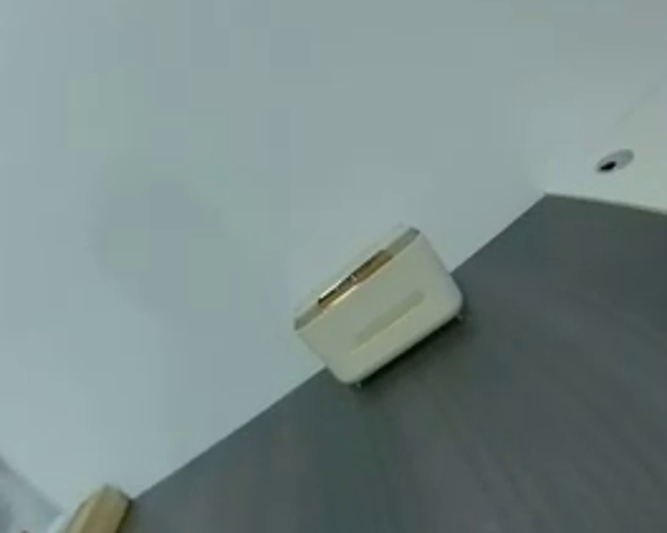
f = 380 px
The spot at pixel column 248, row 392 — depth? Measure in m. Approximately 0.641 m.
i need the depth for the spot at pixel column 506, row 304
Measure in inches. Approximately 18.8 in.
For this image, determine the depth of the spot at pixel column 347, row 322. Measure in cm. About 49.3 cm.
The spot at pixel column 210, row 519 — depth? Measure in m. The spot at pixel column 210, row 519 sits about 0.434 m away.
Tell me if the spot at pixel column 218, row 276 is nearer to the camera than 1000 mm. Yes
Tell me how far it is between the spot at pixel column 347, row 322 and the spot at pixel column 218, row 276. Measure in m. Estimated: 0.231 m.
